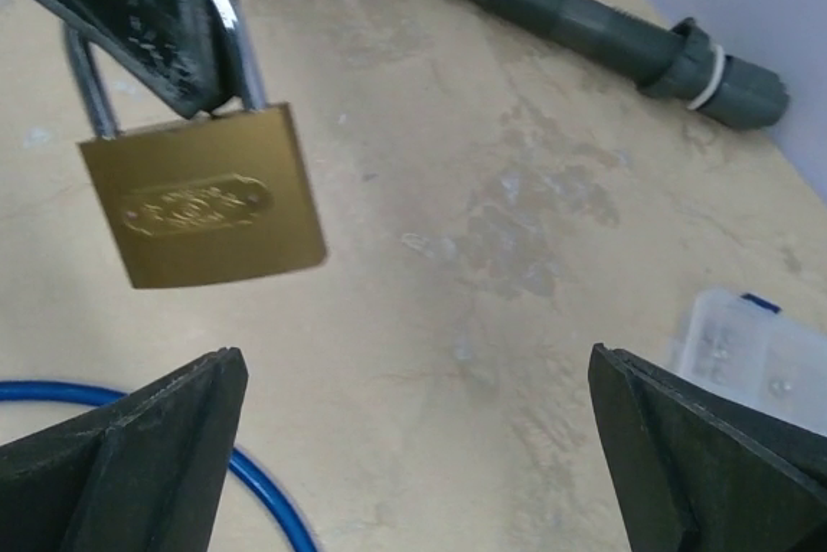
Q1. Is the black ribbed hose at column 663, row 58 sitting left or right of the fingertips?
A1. right

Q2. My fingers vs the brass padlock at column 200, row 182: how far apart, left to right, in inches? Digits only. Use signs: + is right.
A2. -2.5

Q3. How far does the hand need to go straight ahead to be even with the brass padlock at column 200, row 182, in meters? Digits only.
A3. 0.060

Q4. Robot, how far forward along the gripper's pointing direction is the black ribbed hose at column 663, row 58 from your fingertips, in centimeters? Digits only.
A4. 37.9

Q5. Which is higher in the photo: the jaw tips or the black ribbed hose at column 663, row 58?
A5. the black ribbed hose at column 663, row 58

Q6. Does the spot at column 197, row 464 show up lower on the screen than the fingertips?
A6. yes

